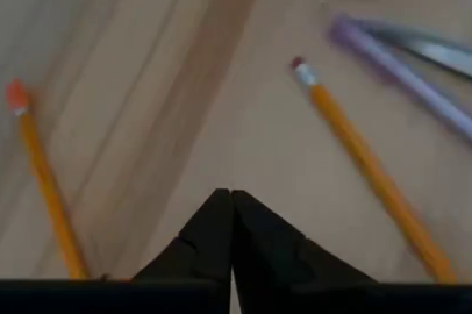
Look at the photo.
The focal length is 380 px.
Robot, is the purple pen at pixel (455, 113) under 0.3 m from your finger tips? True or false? True
